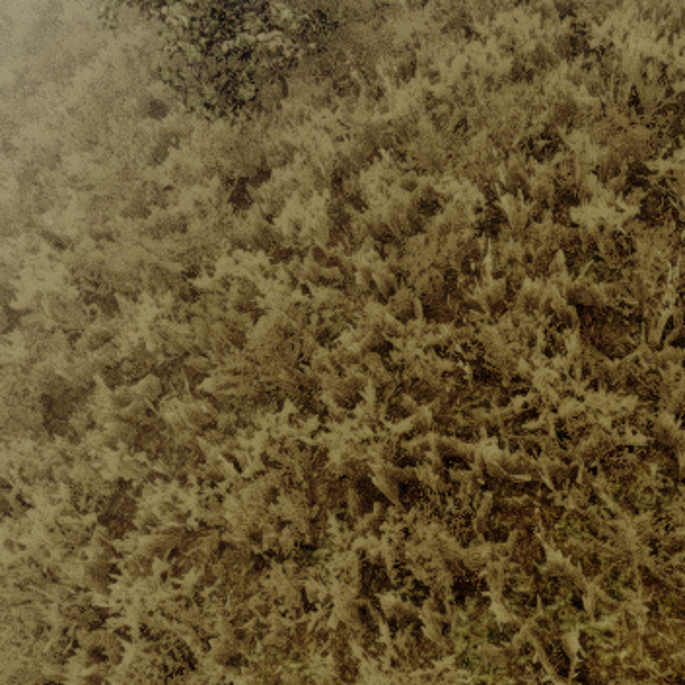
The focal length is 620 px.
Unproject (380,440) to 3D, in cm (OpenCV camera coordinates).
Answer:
(24, 63, 403)

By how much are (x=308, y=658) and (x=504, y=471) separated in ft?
5.17

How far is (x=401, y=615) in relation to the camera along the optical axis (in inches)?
140

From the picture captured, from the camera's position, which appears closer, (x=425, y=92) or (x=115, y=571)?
(x=115, y=571)

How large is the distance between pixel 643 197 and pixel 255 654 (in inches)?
149

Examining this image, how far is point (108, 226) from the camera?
20.5ft

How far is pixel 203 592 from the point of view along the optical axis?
12.2ft

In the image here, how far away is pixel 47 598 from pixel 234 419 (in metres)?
1.71

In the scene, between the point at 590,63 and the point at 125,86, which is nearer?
the point at 590,63

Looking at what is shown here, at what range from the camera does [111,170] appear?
19.4ft

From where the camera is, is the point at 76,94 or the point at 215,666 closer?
the point at 215,666

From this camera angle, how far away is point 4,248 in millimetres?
6042

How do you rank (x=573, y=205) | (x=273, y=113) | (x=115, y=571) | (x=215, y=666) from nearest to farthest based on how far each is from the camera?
(x=215, y=666)
(x=115, y=571)
(x=573, y=205)
(x=273, y=113)

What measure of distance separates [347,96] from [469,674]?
5298 millimetres

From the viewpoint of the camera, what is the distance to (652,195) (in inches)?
178

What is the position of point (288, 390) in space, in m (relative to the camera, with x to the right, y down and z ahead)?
(-0.40, 0.35, 4.53)

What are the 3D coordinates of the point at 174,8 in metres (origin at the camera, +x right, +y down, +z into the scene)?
(-1.39, -2.74, 5.06)

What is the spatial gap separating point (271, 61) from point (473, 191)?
255 cm

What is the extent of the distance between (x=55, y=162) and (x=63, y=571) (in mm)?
5329

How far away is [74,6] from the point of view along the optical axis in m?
8.71

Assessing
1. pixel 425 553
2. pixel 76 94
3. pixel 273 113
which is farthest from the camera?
pixel 76 94

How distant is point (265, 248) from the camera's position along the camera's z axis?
5494mm

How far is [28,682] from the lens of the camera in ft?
12.5
